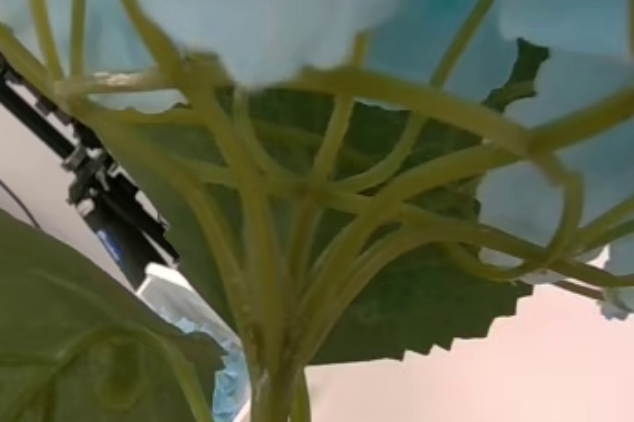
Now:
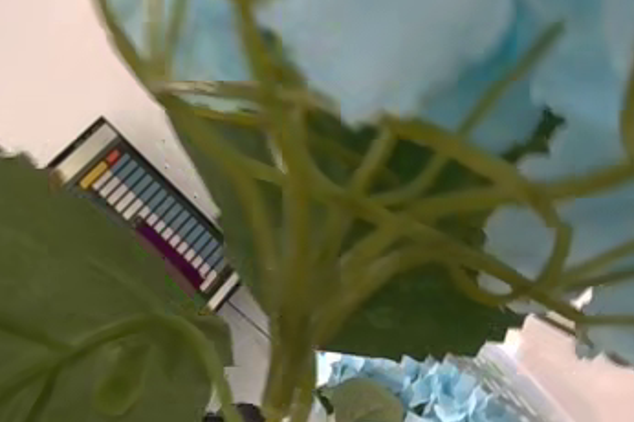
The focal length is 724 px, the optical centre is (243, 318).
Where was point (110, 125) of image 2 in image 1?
out of view
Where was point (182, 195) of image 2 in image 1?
out of view
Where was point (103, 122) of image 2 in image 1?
out of view
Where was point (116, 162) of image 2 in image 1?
out of view
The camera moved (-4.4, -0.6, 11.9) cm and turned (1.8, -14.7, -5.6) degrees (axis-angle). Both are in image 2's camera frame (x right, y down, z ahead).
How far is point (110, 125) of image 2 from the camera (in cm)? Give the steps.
Match in image 1: out of view, so can't triangulate
Depth: about 214.6 cm
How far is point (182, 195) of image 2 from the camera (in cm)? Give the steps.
Match in image 1: out of view, so can't triangulate
Depth: about 218.8 cm
